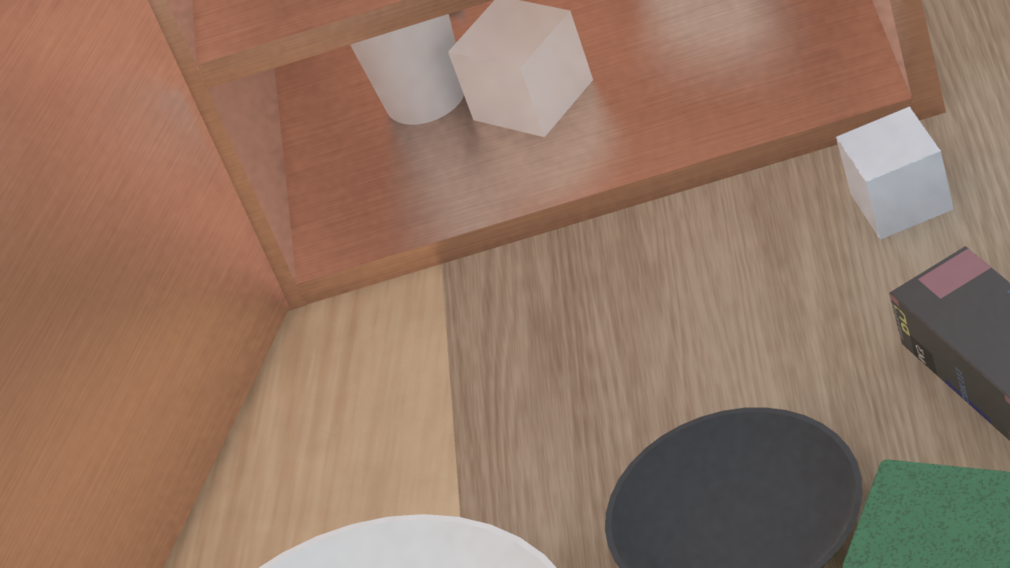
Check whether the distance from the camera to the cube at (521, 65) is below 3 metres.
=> yes
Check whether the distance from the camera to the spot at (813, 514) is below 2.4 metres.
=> yes
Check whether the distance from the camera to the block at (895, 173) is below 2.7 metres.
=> yes
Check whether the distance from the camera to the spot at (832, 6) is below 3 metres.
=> yes
